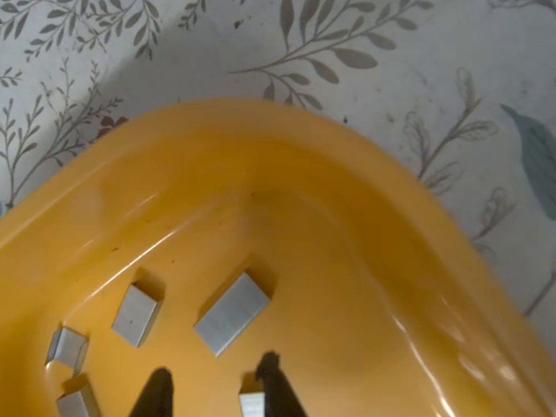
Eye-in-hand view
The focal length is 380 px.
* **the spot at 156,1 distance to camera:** 14cm
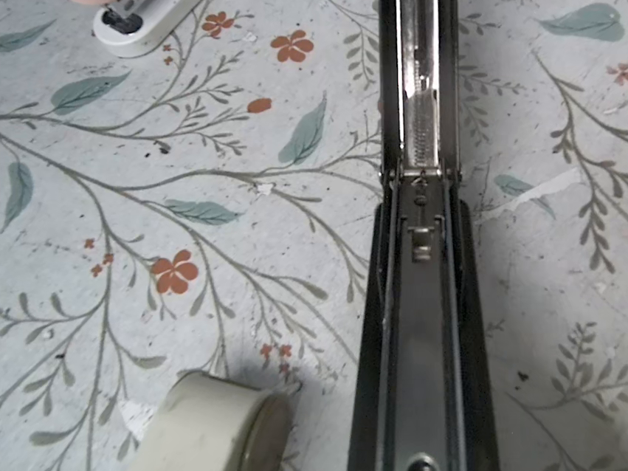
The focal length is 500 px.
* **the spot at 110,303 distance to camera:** 19cm
